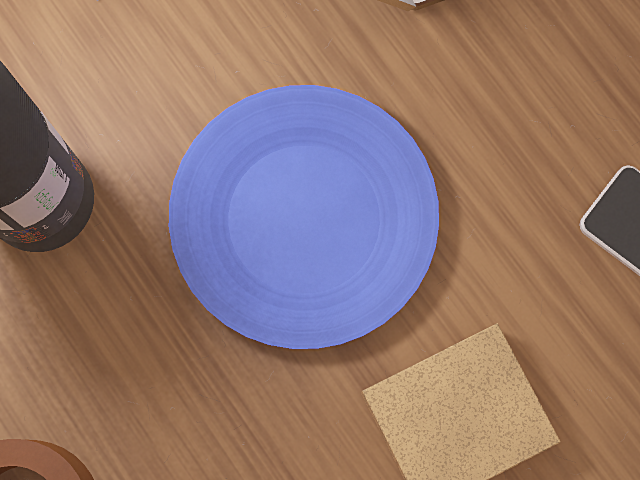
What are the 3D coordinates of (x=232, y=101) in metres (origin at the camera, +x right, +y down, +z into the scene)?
(-0.072, -0.113, 0.898)

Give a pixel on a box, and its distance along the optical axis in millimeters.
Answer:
(461, 412), 821 millimeters

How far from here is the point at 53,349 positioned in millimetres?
858

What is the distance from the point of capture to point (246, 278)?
2.832 ft

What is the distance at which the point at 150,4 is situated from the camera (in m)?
0.914

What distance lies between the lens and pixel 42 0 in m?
0.915

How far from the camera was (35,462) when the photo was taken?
2.605ft

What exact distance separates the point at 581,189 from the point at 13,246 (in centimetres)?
45.6

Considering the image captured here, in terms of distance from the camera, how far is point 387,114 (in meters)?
0.874

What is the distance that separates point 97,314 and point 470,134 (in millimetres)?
332

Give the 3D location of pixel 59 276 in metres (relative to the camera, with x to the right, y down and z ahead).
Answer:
(-0.206, 0.029, 0.869)

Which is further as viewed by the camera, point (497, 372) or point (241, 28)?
point (241, 28)

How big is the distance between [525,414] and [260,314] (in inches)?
8.45

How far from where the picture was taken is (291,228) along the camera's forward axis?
2.866 ft

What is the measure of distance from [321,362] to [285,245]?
3.81 inches

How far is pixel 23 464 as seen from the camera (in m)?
0.794
